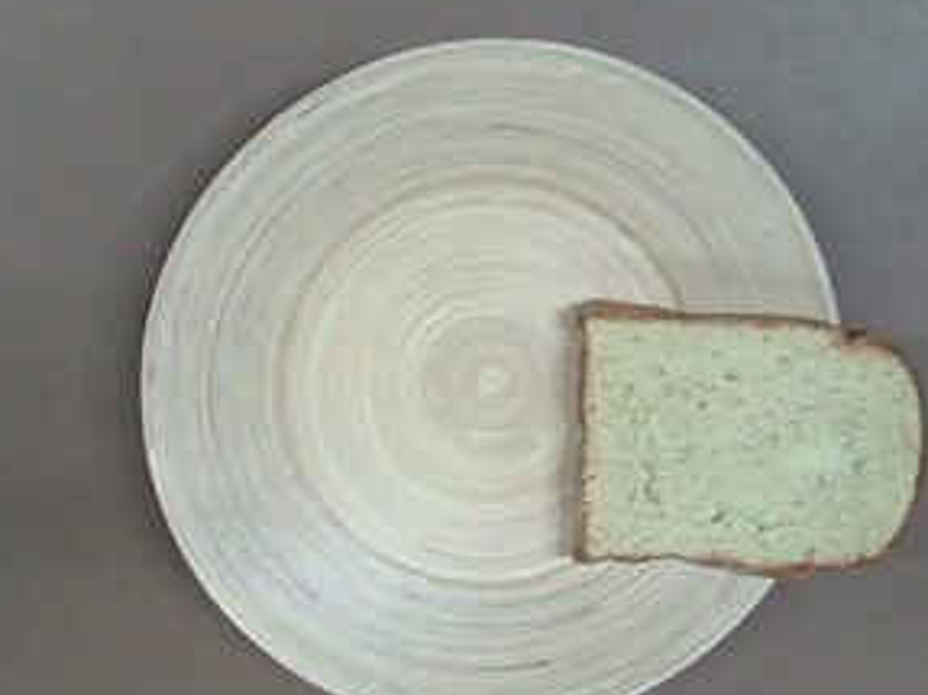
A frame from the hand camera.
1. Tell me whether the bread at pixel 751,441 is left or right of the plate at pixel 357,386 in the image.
Right
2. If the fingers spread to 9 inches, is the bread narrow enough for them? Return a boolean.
True
